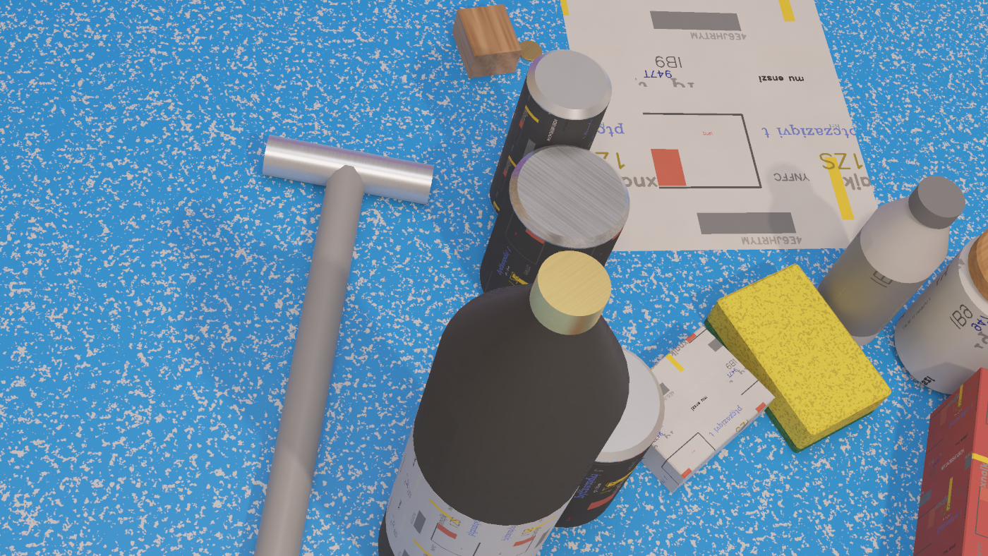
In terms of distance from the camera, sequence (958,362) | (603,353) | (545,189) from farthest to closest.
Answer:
(958,362) > (545,189) > (603,353)

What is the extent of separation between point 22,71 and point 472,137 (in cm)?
30.7

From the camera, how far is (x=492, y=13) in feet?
3.245

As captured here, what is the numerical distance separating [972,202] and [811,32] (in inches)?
7.13

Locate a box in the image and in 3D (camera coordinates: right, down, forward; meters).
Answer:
(701, 406), at (0.129, 0.080, 0.857)

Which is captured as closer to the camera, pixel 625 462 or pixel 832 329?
pixel 625 462

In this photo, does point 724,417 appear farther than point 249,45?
No

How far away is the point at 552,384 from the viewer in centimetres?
56.9

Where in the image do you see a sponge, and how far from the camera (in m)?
(798, 356), 0.883 m

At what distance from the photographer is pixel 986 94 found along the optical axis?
1.076 meters

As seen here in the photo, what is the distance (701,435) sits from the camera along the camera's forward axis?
84.7 centimetres

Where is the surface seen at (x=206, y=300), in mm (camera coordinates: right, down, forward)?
(-180, 14, 861)

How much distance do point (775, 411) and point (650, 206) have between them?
172 millimetres

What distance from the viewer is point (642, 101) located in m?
1.008

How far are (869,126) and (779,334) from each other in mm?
233

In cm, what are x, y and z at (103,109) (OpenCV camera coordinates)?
(-26.1, -11.3, 91.9)

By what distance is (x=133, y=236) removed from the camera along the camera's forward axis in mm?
875

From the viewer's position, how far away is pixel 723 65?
1.041 meters

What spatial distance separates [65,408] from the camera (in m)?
0.809
